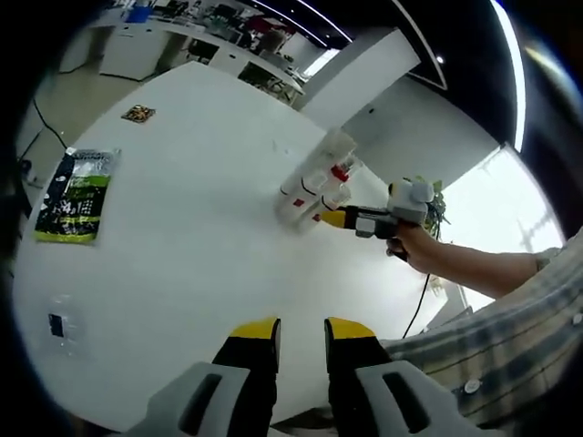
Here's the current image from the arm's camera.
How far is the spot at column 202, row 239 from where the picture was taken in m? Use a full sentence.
The depth of the spot at column 202, row 239 is 0.23 m.
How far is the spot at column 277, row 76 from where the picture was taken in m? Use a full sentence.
The depth of the spot at column 277, row 76 is 1.66 m.
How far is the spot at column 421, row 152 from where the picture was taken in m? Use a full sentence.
The depth of the spot at column 421, row 152 is 2.17 m.
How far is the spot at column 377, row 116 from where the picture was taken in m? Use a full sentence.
The depth of the spot at column 377, row 116 is 2.73 m.
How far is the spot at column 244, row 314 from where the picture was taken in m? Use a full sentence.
The depth of the spot at column 244, row 314 is 0.21 m.
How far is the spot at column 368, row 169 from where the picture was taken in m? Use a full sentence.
The depth of the spot at column 368, row 169 is 1.36 m.
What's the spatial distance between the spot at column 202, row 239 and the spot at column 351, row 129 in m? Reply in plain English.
Straight-line distance, the spot at column 202, row 239 to the spot at column 351, row 129: 3.59 m.
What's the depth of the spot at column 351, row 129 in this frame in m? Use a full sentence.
Judging by eye, the spot at column 351, row 129 is 3.10 m from the camera.
